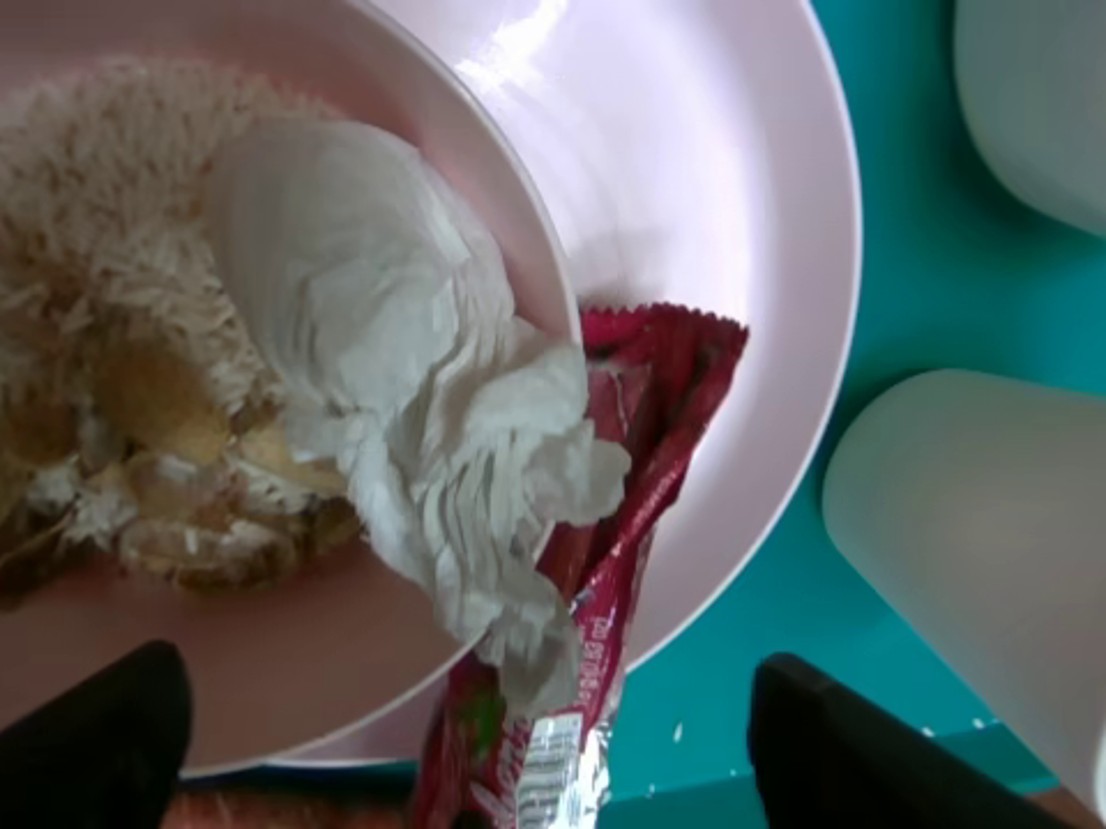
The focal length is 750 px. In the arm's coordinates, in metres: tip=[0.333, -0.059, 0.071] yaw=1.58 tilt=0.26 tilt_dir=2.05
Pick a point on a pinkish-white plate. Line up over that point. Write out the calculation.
Pinkish-white plate: at (662, 102)
Spot straight below the gripper: (455, 655)
Offset right in the image: about 0.055 m
Offset up in the image: about 0.073 m
Image right, in the arm's axes = (cos(yaw), sin(yaw)) = (cos(1.58), sin(1.58)) = (-0.009, 1.000)
Image up, in the arm's axes = (-sin(yaw), cos(yaw)) = (-1.000, -0.009)
Move = offset right * image right + offset up * image up = 0.055 * (-0.009, 1.000) + 0.073 * (-1.000, -0.009) = (-0.073, 0.054) m
New position = tip + move = (0.333, -0.059) + (-0.073, 0.054) = (0.260, -0.005) m
Distance to move = sqrt((-0.073)^2 + 0.054^2) = 0.091 m
Lined up already (within 0.02 m)? 0.091 >= 0.02, so no
